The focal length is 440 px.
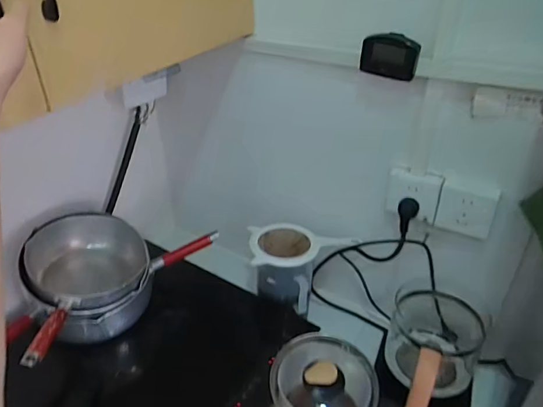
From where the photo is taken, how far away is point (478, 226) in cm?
78.2

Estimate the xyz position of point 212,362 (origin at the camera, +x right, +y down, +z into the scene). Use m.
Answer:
(-0.141, 0.381, 1.037)

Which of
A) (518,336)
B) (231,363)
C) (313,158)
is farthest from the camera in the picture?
(313,158)

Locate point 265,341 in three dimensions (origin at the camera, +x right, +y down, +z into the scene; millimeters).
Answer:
(-16, 321, 1018)

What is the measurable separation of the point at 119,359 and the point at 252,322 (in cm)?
31.1

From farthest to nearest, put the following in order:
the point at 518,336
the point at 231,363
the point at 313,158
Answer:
the point at 313,158 → the point at 231,363 → the point at 518,336

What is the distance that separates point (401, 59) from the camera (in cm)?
68.7

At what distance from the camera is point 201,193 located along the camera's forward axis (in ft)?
4.00

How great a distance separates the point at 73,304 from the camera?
0.76 m

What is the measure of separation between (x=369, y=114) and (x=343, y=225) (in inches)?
10.82

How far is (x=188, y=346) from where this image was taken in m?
1.05

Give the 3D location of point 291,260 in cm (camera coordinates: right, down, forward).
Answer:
(3.9, 11.4, 88.5)

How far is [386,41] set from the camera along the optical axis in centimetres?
69.1

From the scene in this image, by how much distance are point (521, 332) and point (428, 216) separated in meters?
0.27

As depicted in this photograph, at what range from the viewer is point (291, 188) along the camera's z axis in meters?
1.15

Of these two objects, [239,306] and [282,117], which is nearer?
[239,306]

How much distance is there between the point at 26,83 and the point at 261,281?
0.65 metres

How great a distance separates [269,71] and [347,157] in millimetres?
315

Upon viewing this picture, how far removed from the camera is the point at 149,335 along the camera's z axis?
1.04m

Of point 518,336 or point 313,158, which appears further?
point 313,158

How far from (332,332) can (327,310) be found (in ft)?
0.17

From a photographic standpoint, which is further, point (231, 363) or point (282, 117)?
point (282, 117)

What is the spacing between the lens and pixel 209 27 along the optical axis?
2.420 feet
